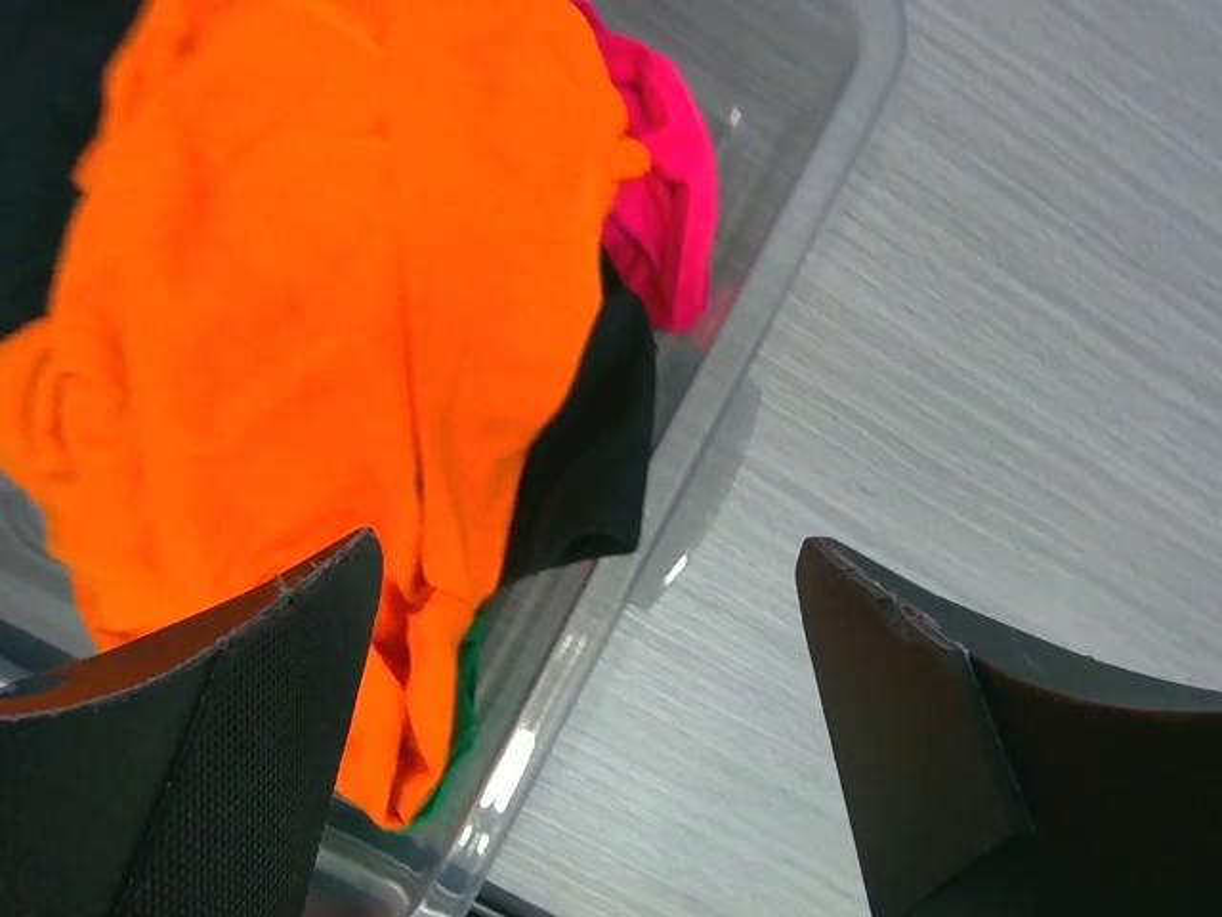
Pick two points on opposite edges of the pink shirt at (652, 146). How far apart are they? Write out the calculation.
Physical size ≈ 12.1 cm
Opposite edges: (638, 40), (677, 332)
Size in the image = sqrt((677 - 638)^2 + (332 - 40)^2) = 295 px
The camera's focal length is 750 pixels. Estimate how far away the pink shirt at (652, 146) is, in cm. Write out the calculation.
Depth = focal length * physical size / size in the image = 750 * 12.1 / 295 = 30.8 cm
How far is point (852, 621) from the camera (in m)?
0.121
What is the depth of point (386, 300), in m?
0.206
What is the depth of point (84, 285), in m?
0.198
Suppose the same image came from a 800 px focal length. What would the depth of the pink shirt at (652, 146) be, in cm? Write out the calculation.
Depth = focal length * physical size / size in the image = 800 * 12.1 / 295 = 32.8 cm
